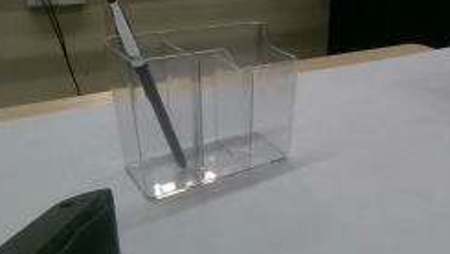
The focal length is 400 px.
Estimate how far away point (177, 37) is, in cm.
29.4
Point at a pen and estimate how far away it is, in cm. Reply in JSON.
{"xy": [123, 30], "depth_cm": 21.8}
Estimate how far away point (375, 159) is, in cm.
35.0
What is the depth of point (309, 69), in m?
0.61
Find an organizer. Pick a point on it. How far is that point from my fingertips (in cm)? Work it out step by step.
Where the fingertips would meet: pixel (295, 205), depth ≈ 11.4 cm
Organizer: pixel (225, 76), depth ≈ 26.6 cm
Ahead = object depth - fingertip depth = 26.6 - 11.4 = 15.2 cm
Right of the fingertips ≈ -3.4 cm
Down from the fingertips ≈ -7.6 cm
Total distance = √(ahead² + right² + down²) = √(15.2² + (-3.4)² + (-7.6)²) = 17.3 cm
